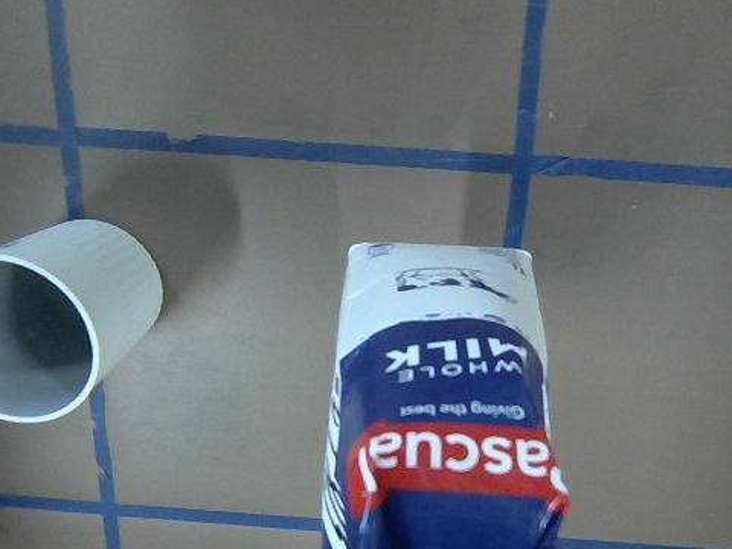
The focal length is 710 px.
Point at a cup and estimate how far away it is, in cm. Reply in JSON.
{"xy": [29, 321], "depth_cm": 40.0}
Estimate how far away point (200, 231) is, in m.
0.400
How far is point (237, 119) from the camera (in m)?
0.377
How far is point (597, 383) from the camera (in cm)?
42.3
